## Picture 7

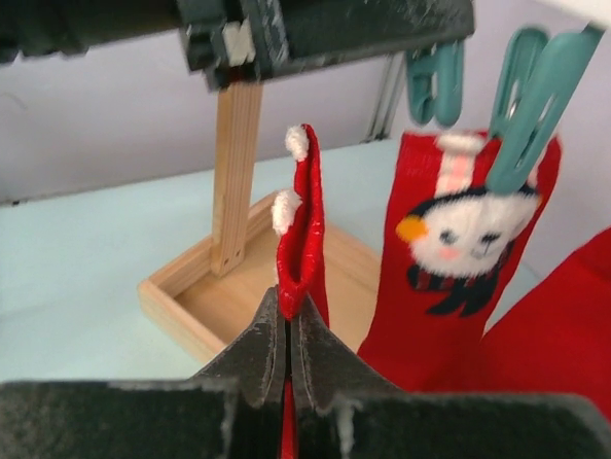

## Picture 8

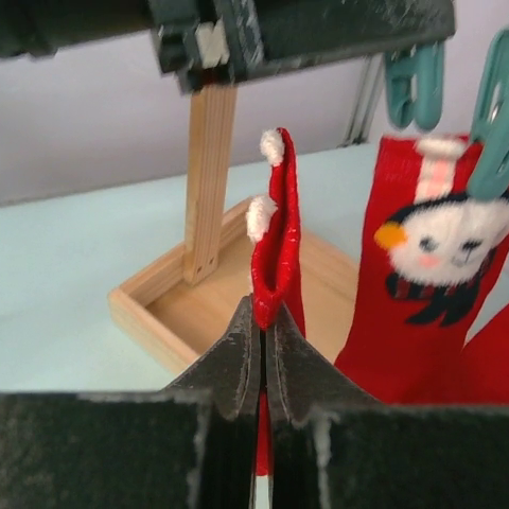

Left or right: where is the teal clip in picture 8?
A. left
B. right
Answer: B
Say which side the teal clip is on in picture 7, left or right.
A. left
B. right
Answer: B
